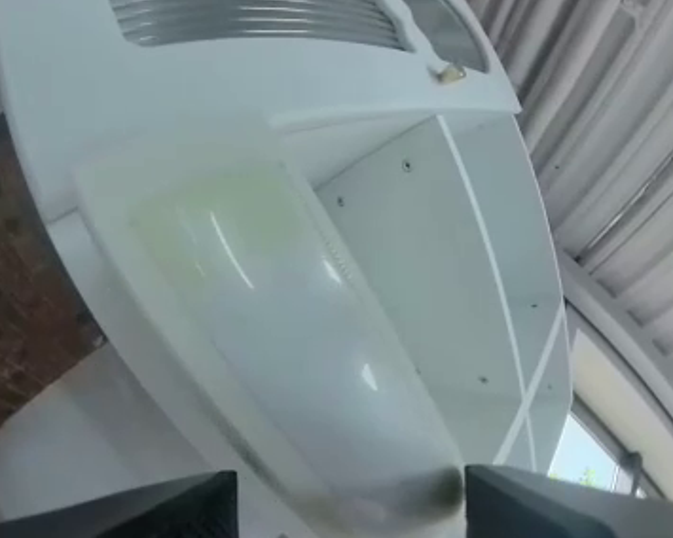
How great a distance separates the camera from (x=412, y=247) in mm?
358

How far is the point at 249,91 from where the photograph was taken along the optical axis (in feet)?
0.427

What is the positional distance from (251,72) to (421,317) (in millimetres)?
355

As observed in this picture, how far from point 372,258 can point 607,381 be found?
1.517 metres

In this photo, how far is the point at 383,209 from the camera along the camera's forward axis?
1.195 feet

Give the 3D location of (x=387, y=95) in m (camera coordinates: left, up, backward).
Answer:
(-0.036, 0.127, -0.196)

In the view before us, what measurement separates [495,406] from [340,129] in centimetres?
39.3

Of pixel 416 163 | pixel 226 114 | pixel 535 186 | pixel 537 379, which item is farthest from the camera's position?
pixel 535 186

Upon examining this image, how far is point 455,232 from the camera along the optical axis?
0.307 metres

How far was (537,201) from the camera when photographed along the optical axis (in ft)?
1.575

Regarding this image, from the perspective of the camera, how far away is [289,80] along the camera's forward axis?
0.145m

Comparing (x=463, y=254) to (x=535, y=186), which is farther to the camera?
(x=535, y=186)

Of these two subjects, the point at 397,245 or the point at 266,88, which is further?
the point at 397,245

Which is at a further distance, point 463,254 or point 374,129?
point 463,254

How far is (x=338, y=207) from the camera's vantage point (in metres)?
0.418

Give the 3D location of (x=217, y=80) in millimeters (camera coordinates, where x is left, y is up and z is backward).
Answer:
(55, 90, -121)

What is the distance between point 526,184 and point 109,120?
0.600 m

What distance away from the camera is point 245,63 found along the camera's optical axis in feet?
0.430

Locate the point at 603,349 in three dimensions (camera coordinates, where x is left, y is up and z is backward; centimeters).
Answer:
(-128.7, -33.1, -102.6)

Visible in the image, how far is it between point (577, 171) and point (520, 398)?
1.330 metres

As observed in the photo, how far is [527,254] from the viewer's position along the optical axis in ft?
1.728

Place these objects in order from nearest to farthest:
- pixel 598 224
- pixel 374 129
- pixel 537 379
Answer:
pixel 374 129 → pixel 537 379 → pixel 598 224

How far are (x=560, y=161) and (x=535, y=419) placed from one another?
1201 millimetres
